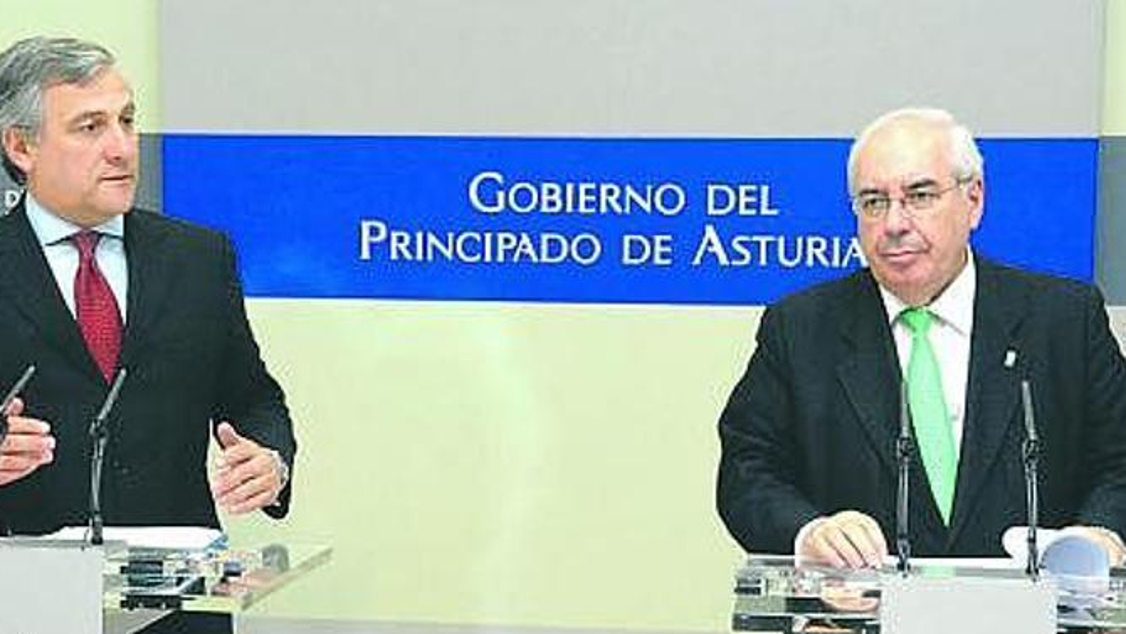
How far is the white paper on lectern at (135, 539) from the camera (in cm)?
323.2
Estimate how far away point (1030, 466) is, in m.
2.879
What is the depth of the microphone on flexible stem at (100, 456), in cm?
307.0
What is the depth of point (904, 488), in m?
2.967
